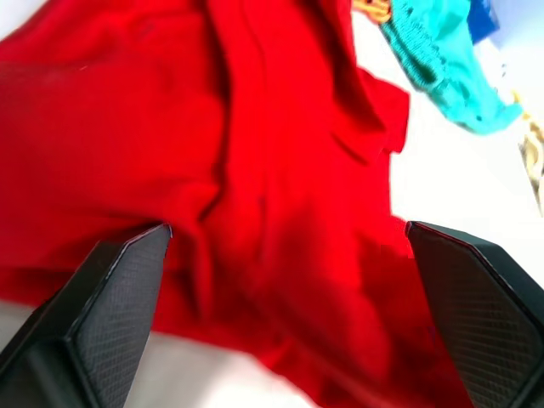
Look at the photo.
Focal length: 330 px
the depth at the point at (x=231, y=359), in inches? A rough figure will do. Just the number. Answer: 4
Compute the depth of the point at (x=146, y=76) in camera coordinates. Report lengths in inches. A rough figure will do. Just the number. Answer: 4
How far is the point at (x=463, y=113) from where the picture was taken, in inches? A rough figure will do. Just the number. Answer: 15
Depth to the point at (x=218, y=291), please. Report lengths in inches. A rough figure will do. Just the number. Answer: 4
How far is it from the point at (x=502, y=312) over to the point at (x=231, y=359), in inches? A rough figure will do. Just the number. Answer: 3
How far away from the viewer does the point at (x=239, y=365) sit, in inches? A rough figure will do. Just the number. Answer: 4
